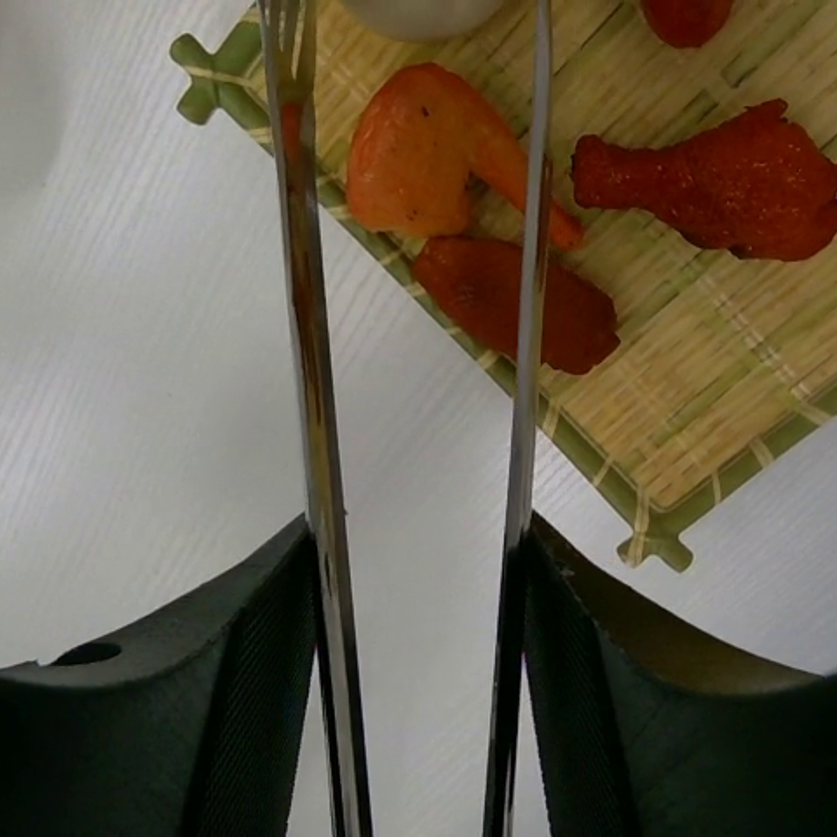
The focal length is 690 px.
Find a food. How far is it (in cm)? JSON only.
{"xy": [428, 131], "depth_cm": 18.7}
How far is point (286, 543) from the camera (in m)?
0.117
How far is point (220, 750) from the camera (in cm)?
7.4
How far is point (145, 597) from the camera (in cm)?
31.7
